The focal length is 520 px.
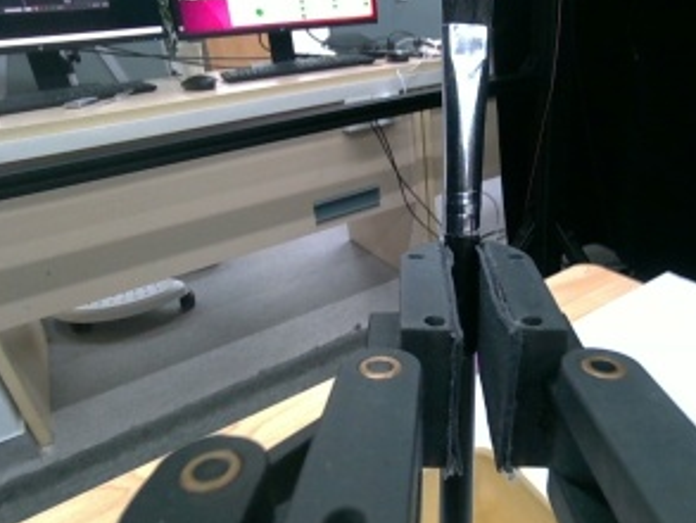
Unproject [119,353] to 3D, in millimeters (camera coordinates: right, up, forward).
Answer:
(-708, -288, 1716)

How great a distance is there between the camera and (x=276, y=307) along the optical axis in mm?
1825

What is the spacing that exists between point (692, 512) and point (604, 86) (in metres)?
1.453

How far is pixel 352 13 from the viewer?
1.606m

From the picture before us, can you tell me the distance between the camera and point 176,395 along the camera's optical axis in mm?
1482

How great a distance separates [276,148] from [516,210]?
68.7cm

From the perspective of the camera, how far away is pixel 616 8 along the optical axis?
1160 millimetres

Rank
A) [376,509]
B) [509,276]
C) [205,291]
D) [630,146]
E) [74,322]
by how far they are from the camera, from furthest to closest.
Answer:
1. [205,291]
2. [74,322]
3. [630,146]
4. [509,276]
5. [376,509]

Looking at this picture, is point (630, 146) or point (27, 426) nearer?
point (630, 146)

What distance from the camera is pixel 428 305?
84mm

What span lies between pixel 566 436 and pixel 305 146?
1.375 meters

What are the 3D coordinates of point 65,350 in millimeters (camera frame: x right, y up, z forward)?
(-899, -286, 1771)

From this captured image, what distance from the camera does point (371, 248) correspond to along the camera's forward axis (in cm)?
208.0

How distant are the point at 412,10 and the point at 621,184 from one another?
1956mm

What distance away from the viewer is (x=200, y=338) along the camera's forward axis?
172.2 cm

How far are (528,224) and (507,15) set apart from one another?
55.8 centimetres

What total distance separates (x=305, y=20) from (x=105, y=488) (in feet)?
4.863

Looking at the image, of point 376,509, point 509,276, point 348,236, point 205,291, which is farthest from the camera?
point 348,236

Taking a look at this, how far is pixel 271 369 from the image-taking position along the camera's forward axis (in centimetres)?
152.4

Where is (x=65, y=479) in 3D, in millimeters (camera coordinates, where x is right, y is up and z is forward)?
(-644, -501, 1270)

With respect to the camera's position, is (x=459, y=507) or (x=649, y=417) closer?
(x=649, y=417)

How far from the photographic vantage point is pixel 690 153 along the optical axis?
1102mm

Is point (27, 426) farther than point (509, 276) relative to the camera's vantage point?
Yes
